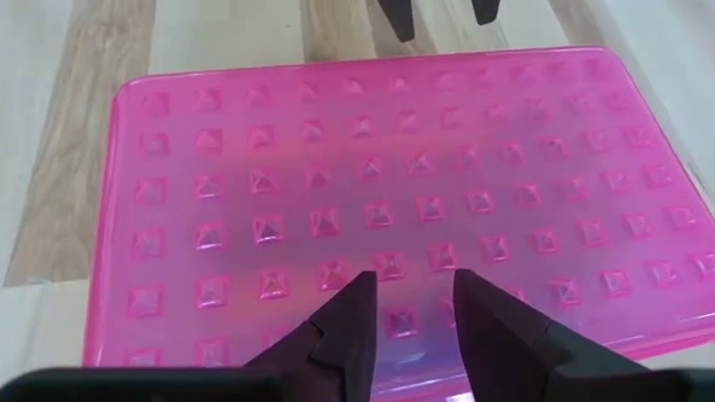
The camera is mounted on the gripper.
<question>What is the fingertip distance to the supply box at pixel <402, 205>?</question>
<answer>3.1 centimetres.</answer>
